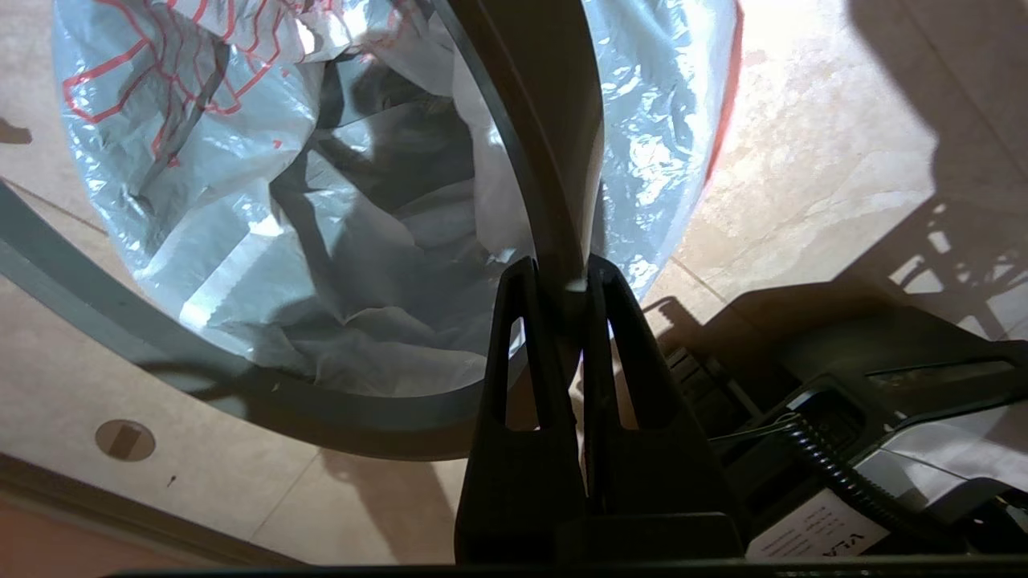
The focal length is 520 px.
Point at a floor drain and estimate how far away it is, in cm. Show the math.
Pixel: (125, 440)
Endpoints: (95, 440), (155, 440)
Apparent span = 155 − 95 = 60 px
True span ≈ 6.3 cm
Depth = focal length × true span / apparent span = 520 × 6.3 / 60 = 54.6 cm
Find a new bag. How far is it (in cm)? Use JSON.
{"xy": [320, 240], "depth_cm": 27.8}
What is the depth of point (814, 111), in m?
0.502
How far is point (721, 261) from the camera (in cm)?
56.0
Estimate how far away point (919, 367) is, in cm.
39.1
